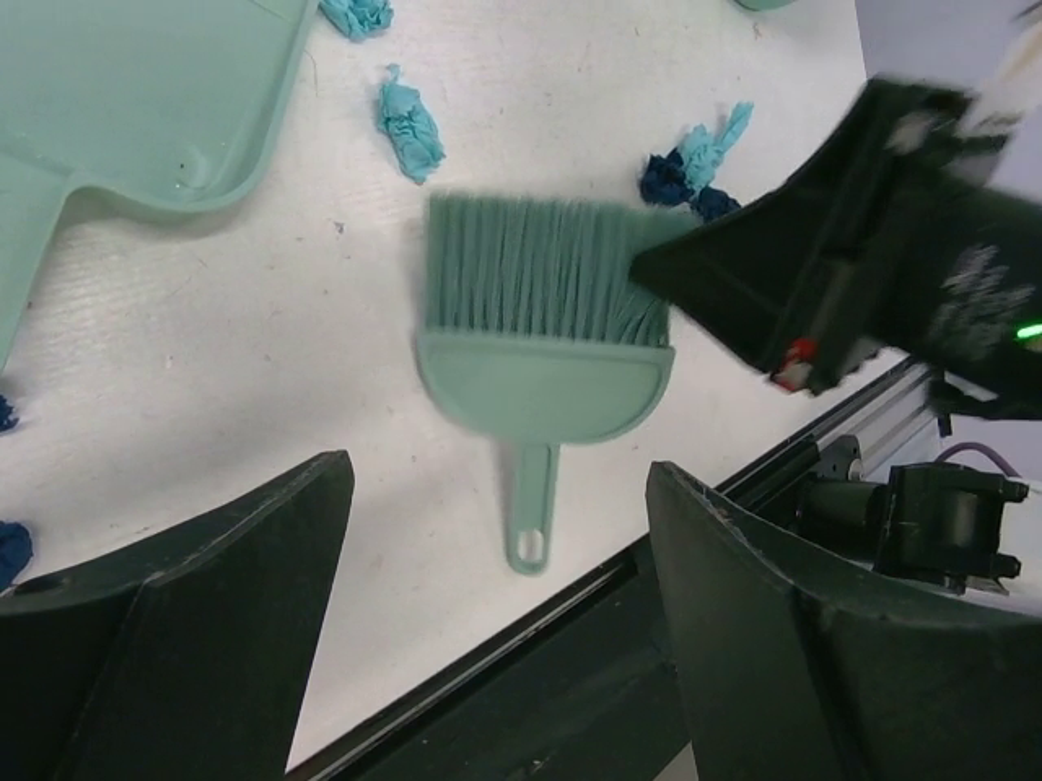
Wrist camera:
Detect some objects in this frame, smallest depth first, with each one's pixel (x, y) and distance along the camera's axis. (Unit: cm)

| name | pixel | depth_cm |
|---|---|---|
| green dustpan | [161, 108] | 24.7 |
| light blue crumpled paper | [402, 116] | 29.1 |
| dark blue crumpled paper | [663, 181] | 40.6 |
| light blue crumpled paper | [702, 152] | 42.8 |

